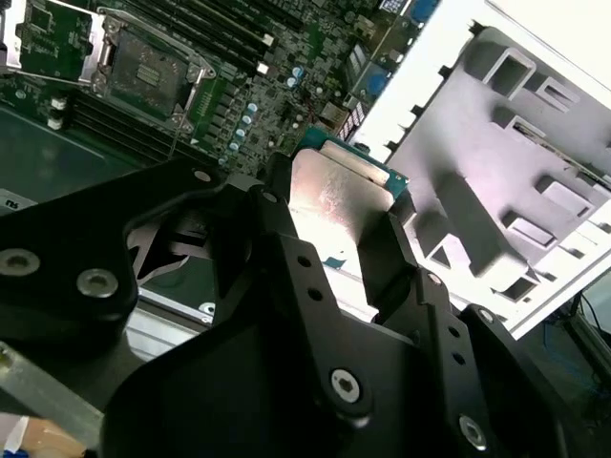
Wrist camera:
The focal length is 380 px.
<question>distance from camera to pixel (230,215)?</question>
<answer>Somewhere near 10.9 cm.</answer>
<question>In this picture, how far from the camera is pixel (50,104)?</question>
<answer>34.4 cm, roughly.</answer>
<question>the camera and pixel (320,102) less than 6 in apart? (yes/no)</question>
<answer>No</answer>
